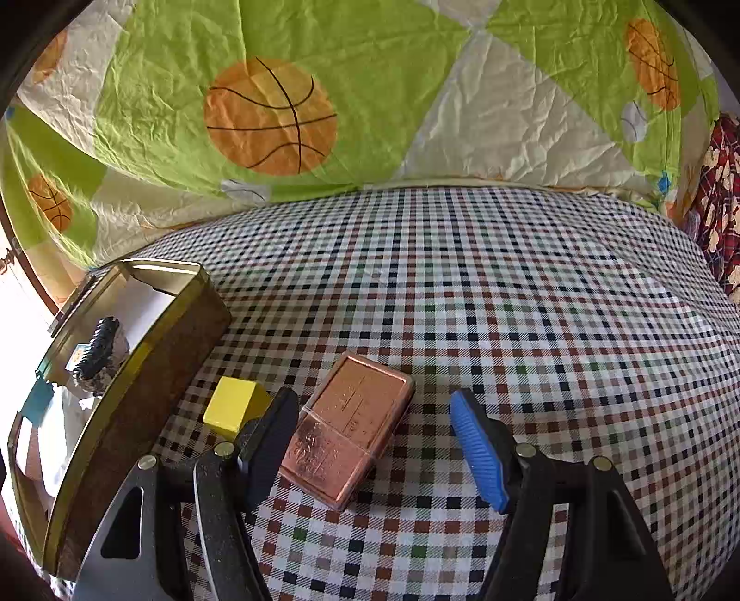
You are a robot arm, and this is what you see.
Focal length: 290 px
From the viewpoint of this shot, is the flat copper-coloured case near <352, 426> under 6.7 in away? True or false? True.
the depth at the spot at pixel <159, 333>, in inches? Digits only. 5.6
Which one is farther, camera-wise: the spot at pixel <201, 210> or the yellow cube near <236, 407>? spot at pixel <201, 210>
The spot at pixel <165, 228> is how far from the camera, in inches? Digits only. 14.2
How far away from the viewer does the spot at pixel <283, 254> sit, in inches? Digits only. 10.5
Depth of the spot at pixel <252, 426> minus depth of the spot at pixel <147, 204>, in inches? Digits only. -9.2
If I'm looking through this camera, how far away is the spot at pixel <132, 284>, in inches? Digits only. 9.7
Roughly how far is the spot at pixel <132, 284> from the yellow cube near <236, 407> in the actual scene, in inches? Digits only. 10.5
